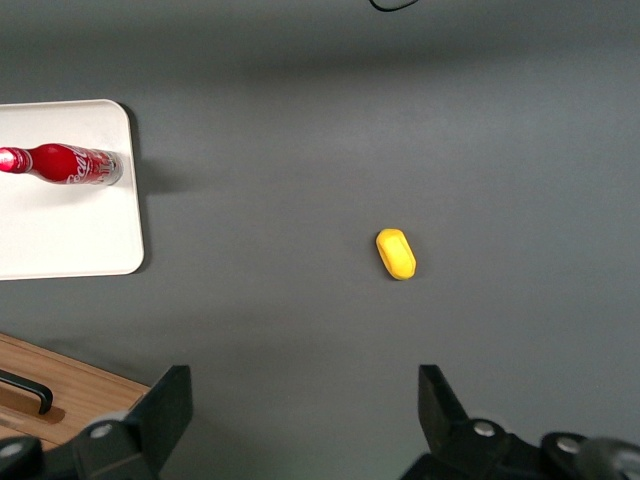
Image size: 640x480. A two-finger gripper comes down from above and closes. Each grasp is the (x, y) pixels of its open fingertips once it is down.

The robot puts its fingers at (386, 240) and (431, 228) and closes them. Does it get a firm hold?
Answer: No

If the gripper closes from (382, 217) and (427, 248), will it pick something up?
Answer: No

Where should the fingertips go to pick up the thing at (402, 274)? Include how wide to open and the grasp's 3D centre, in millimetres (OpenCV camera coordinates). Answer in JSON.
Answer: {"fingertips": [[375, 261], [413, 244]], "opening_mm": 64, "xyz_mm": [108, 19, 597]}

